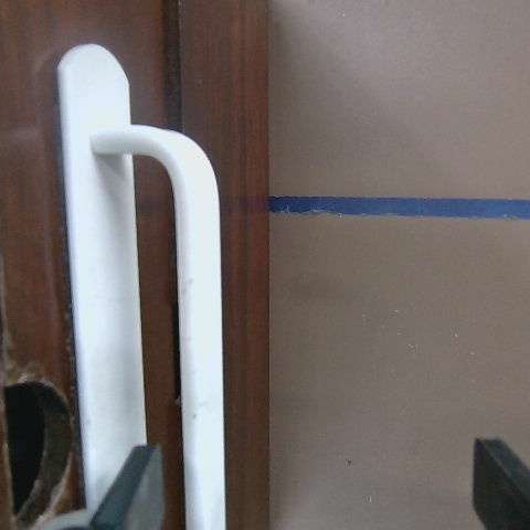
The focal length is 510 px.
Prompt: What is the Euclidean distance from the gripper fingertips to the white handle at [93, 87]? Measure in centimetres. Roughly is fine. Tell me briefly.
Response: The distance from the fingertips to the white handle at [93, 87] is 12cm.

